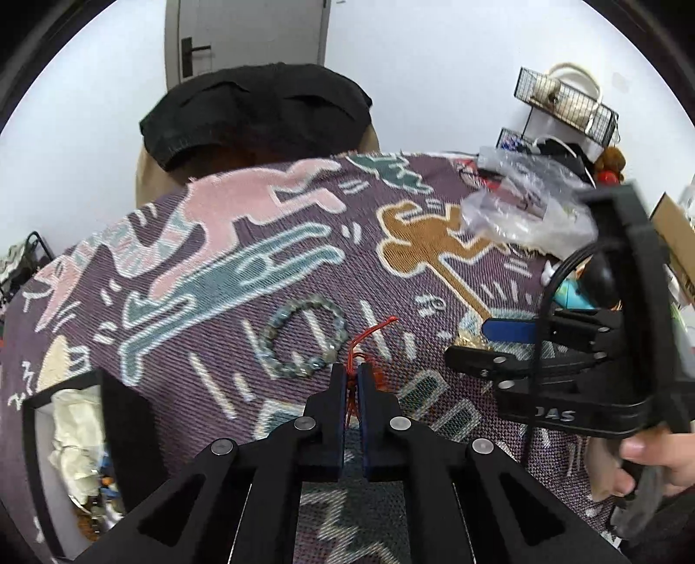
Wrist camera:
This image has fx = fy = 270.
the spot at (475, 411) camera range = 6.5 inches
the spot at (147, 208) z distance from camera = 9.3 inches
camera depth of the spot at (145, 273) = 8.3 inches
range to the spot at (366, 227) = 10.8 inches
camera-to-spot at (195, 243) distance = 9.4 inches
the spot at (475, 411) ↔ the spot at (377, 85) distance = 51.4 inches
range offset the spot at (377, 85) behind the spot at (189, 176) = 21.3 inches
